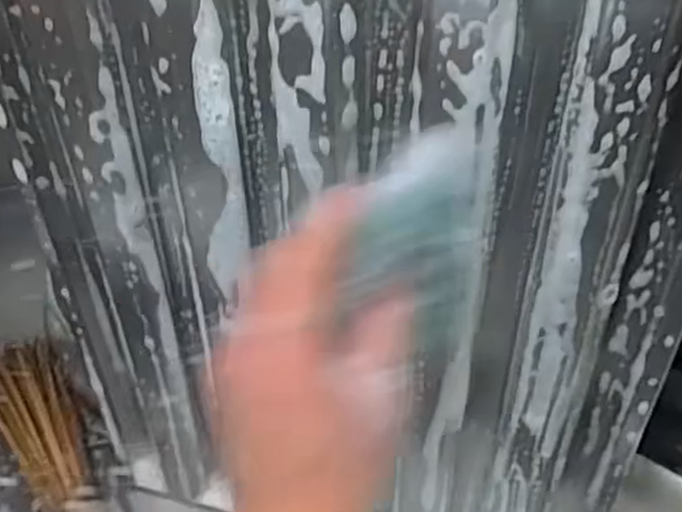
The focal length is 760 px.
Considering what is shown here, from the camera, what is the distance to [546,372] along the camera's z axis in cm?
51.9

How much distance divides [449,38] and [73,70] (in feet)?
0.77

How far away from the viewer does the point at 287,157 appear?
45.7 cm

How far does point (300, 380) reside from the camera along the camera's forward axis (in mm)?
318

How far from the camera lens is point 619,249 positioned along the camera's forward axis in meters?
0.44

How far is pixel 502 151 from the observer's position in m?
0.43

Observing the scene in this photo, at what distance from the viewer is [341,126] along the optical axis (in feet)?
1.42

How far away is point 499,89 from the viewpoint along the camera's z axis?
0.39 metres

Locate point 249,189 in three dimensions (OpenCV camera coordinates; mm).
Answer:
(-60, -46, 503)

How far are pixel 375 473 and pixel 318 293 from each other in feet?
0.27

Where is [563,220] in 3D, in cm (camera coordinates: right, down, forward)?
(12.8, -2.2, 42.9)

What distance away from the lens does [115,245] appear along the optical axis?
0.56 metres

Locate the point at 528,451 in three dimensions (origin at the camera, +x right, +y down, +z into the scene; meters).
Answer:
(0.142, 0.145, 0.577)

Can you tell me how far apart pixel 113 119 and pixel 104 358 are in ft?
0.95

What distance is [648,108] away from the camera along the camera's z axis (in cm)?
36.4
